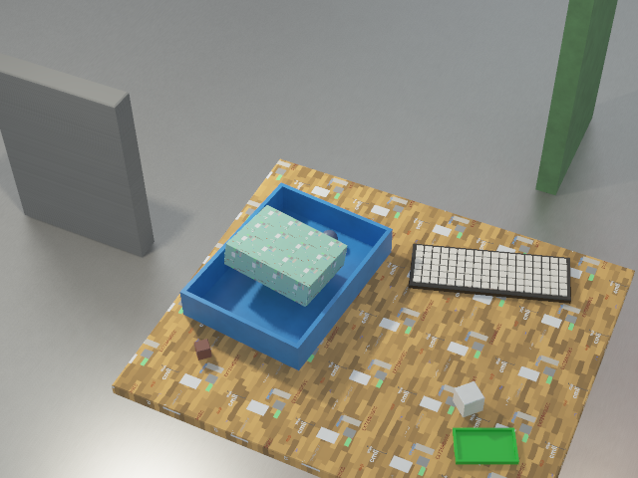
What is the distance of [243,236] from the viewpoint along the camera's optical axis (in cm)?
242.0

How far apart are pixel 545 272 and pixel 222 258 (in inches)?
28.51

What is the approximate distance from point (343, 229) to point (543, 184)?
1404mm

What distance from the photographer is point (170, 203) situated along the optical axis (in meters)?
3.793

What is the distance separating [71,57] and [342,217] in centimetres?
219.4

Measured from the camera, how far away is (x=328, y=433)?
221.3 cm

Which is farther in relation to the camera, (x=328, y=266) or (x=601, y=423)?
(x=601, y=423)

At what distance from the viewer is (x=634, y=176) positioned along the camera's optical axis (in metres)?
3.861

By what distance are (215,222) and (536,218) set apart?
1079mm

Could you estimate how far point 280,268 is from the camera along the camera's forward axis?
2.362 metres

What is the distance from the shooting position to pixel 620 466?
305.1 cm

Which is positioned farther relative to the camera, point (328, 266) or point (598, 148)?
point (598, 148)

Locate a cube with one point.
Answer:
[469,399]

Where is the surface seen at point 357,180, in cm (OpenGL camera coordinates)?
(13.4, 20.3, -386.2)

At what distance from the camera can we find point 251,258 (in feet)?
7.804

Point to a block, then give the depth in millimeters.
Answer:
[202,349], 2328 millimeters

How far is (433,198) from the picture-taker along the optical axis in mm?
3795

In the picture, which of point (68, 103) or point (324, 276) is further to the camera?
point (68, 103)

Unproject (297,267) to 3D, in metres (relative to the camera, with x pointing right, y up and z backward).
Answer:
(-0.046, -0.061, -2.371)
